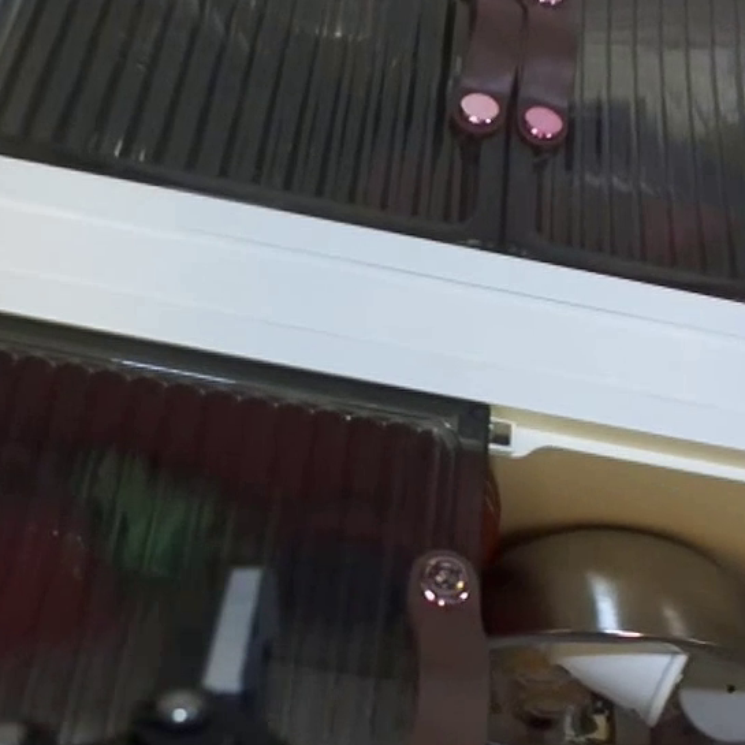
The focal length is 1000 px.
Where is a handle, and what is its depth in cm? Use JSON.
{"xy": [447, 671], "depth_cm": 27.4}
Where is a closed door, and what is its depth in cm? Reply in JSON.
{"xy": [96, 573], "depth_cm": 29.0}
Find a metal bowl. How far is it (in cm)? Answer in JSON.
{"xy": [643, 588], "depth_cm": 41.5}
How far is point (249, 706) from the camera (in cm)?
11.9
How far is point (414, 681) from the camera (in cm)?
28.3
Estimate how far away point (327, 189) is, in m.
0.351
